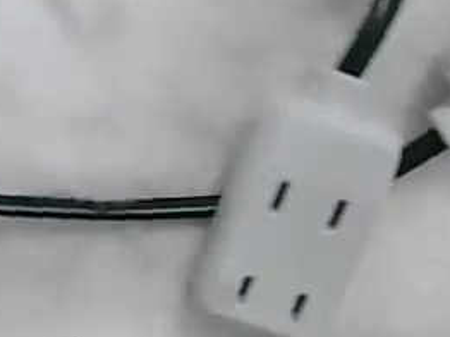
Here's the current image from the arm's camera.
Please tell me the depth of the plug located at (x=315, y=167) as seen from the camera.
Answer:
approx. 15.8 centimeters
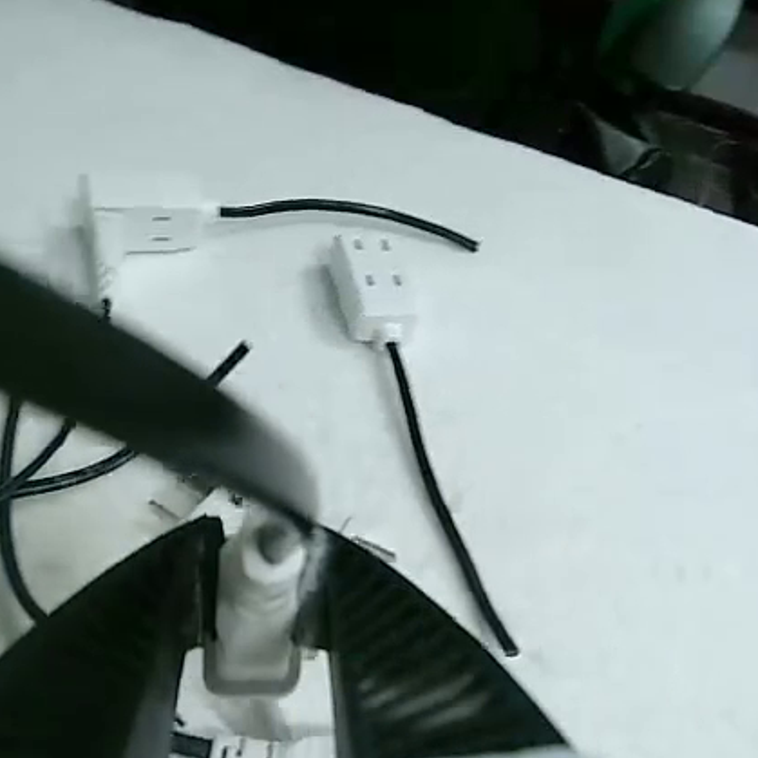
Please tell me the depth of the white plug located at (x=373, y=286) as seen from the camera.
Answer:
approx. 32.9 centimeters
